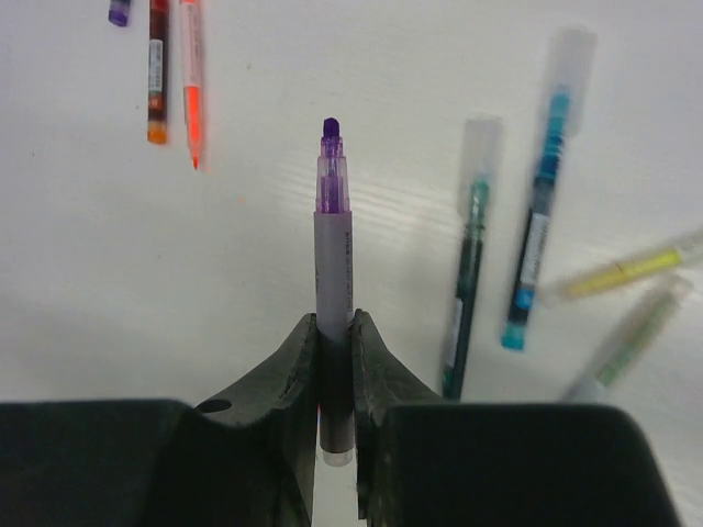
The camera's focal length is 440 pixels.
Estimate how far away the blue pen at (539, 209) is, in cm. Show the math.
Real size ≈ 14.5 cm
Opposite edges: (510, 349), (577, 29)
Apparent size = √((577 - 510)² + (349 - 29)²) = 327 px
Depth = focal length · real size / apparent size = 440 · 14.5 / 327 = 19.5 cm
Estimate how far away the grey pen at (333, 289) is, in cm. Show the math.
Real size ≈ 10.1 cm
Opposite edges: (331, 119), (336, 465)
Apparent size = √((336 - 331)² + (465 - 119)²) = 346 px
Depth = focal length · real size / apparent size = 440 · 10.1 / 346 = 12.8 cm
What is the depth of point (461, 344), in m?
0.20
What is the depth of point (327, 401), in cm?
12.3
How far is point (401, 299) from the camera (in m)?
0.21
